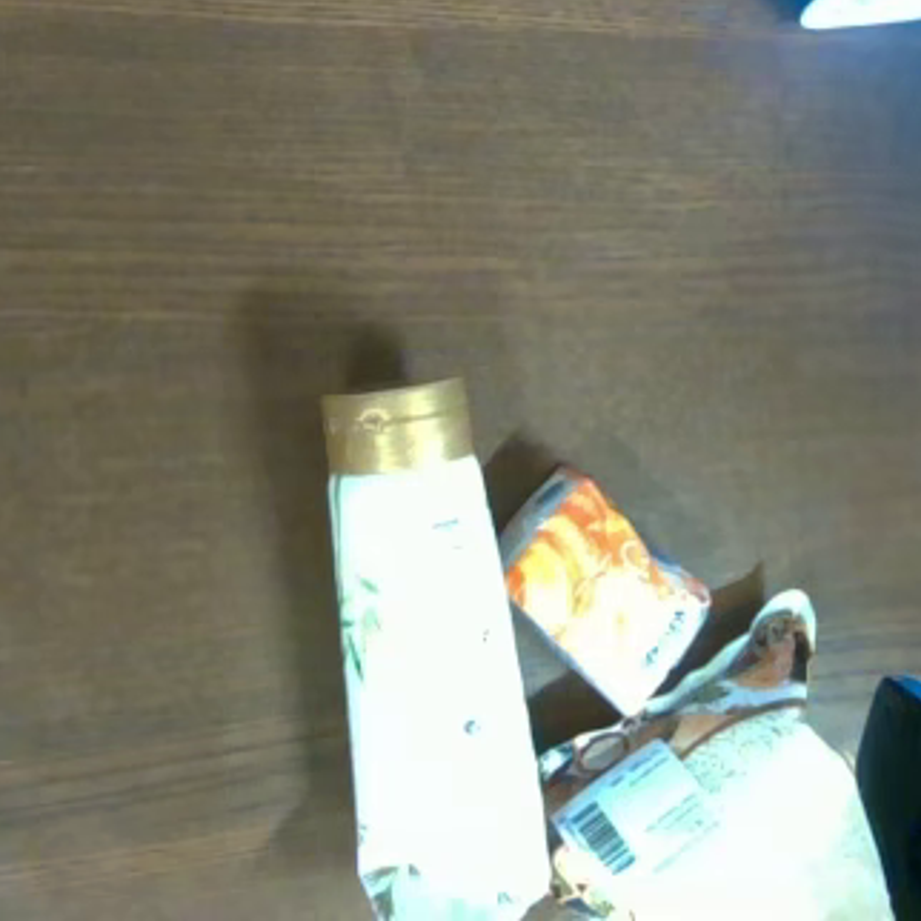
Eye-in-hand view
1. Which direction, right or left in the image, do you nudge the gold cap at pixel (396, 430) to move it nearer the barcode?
Right
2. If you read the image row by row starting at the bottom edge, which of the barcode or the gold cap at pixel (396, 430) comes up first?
The barcode
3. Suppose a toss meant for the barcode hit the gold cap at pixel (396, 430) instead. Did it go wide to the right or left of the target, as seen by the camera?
Left
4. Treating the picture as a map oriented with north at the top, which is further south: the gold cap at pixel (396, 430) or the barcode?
The barcode
